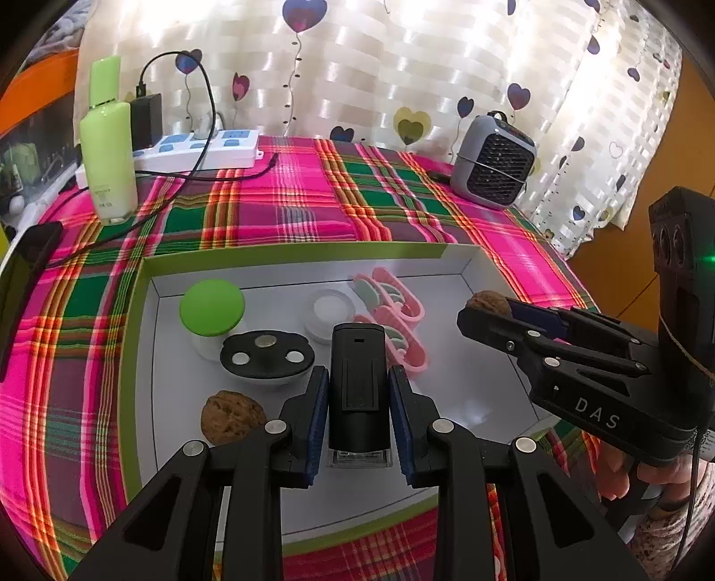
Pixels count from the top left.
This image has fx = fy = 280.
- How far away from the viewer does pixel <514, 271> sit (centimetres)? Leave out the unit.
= 26.9
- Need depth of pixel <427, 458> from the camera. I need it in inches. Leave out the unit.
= 2.7
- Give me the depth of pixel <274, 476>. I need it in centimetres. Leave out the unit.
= 6.3
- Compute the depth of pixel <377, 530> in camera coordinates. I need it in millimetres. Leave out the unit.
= 75
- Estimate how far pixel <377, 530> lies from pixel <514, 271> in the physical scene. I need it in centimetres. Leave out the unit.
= 28.2
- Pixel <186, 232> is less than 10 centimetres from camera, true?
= no
